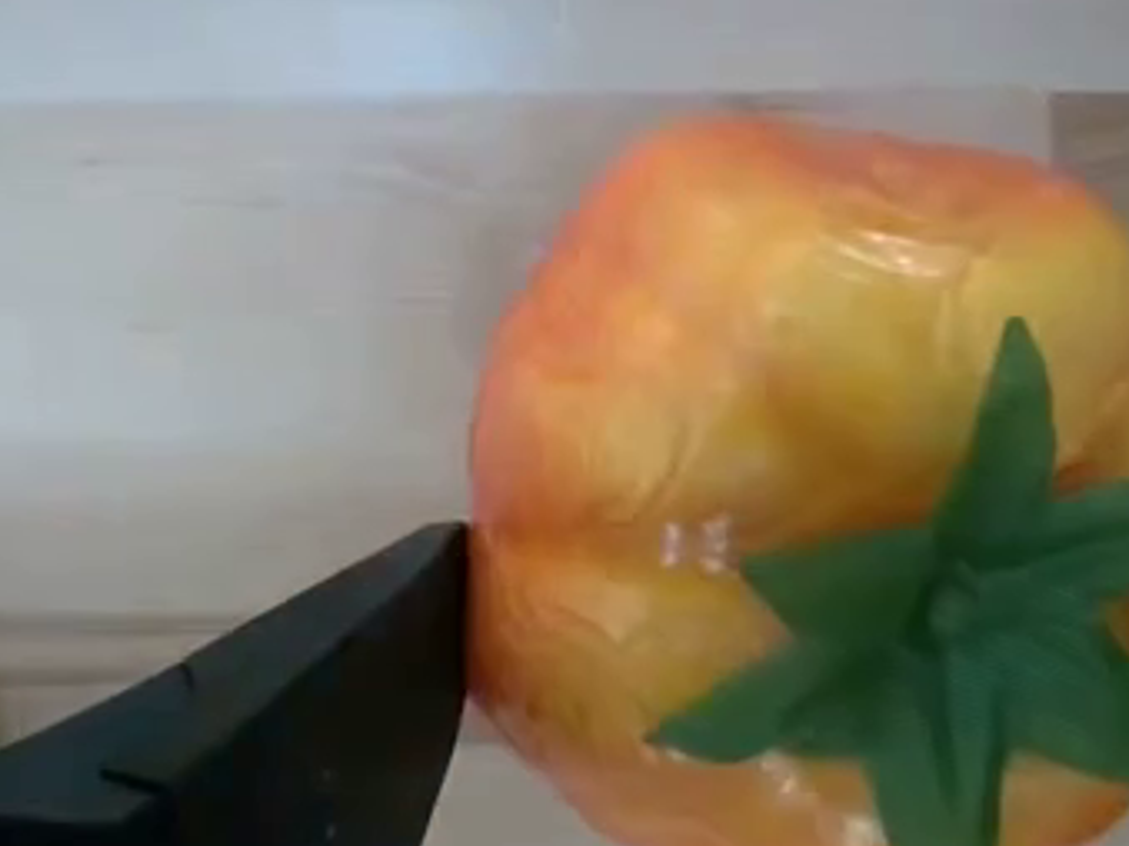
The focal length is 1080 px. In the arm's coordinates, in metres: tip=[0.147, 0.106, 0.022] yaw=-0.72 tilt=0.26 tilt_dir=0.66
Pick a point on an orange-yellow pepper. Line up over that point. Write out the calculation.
Orange-yellow pepper: at (810, 504)
Going straight down, the gripper lands at: (830, 573)
Error right in the picture: about -0.005 m
Error up in the picture: about 0.010 m
Picture right, in the arm's axes = (cos(yaw), sin(yaw)) = (cos(-0.72), sin(-0.72)) = (0.752, -0.659)
Picture up, in the arm's axes = (-sin(yaw), cos(yaw)) = (0.659, 0.752)
Move = error right * picture right + error up * picture up = -0.005 * (0.752, -0.659) + 0.010 * (0.659, 0.752) = (0.003, 0.011) m
New position = tip + move = (0.147, 0.106) + (0.003, 0.011) = (0.150, 0.117) m
Distance to move = sqrt(0.003^2 + 0.011^2) = 0.011 m
Lined up already (within 0.02 m)? 0.011 < 0.02, so yes
